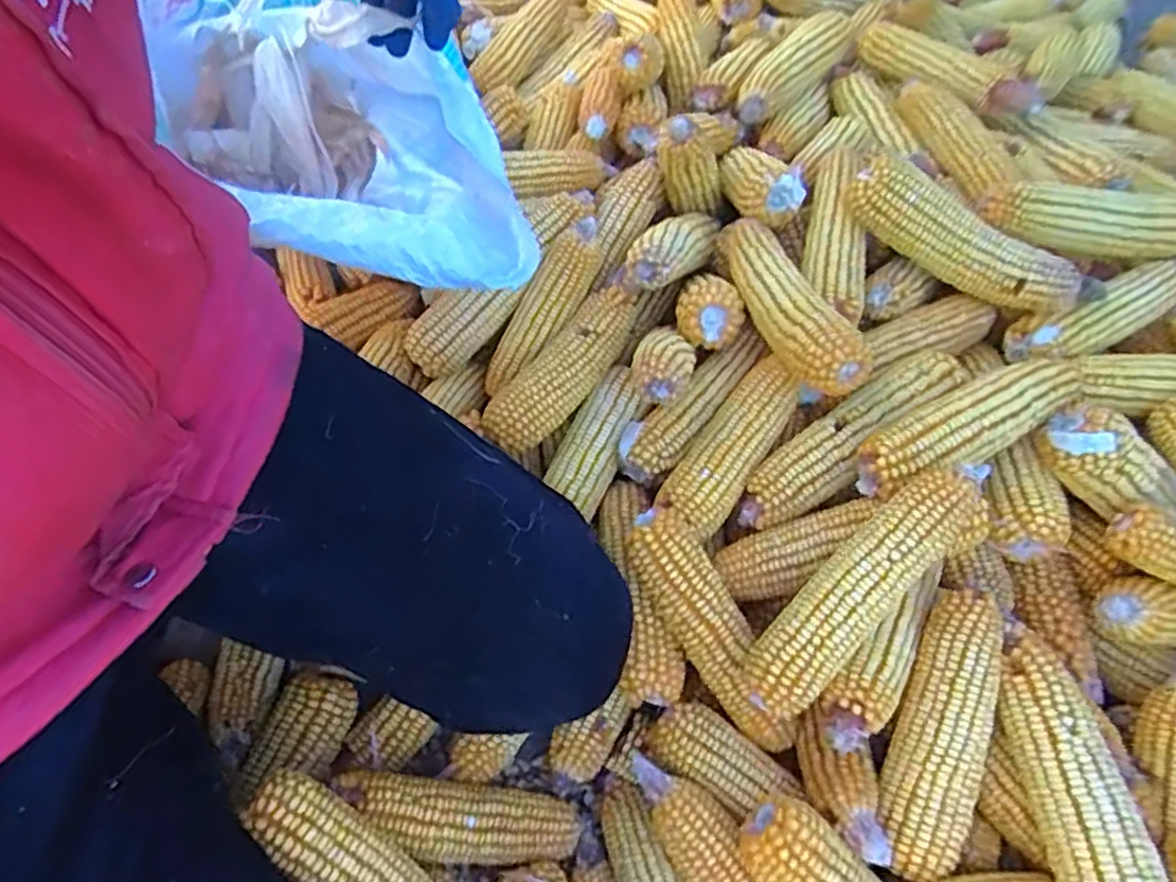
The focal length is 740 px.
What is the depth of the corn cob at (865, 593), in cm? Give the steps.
Edge pixels: (981, 465), (756, 706)
Actual size ≈ 22.0 cm
Apparent size = sqrt((981 - 756)^2 + (706 - 465)^2) = 330 px
Distance = focal length * actual size / apparent size = 740 * 22.0 / 330 = 49.3 cm
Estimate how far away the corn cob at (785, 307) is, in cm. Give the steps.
Edge pixels: (720, 234), (857, 387)
Actual size ≈ 17.2 cm
Apparent size = sqrt((857 - 720)^2 + (387 - 234)^2) = 205 px
Distance = focal length * actual size / apparent size = 740 * 17.2 / 205 = 62.1 cm
